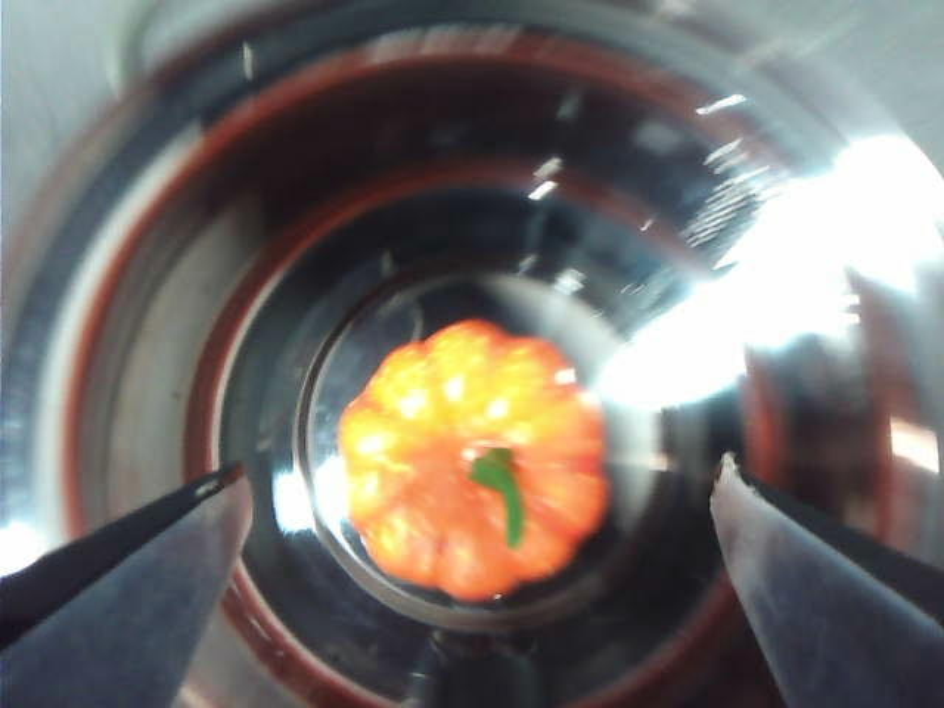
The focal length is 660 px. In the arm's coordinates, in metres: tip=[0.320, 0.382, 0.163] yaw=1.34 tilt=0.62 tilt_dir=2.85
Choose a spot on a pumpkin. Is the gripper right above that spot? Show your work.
Pumpkin: at (472, 459)
Spot straight below the gripper: (472, 492)
Gap right in the picture ≈ 0.000 m
Gap up in the picture ≈ 0.009 m
Picture right, in the arm's axes = (cos(yaw), sin(yaw)) = (cos(1.34), sin(1.34)) = (0.229, 0.973)
Picture up, in the arm's axes = (-sin(yaw), cos(yaw)) = (-0.973, 0.229)
Move = gap right × picture right + gap up × picture up = 0.000 × (0.229, 0.973) + 0.009 × (-0.973, 0.229) = (-0.009, 0.002) m
Goal = tip + move = (0.320, 0.382) + (-0.009, 0.002) = (0.311, 0.384) m
Length of the move = √((-0.009)² + 0.002²) = 0.009 m
Lined up (within 0.02 m)? 0.009 < 0.02, so yes
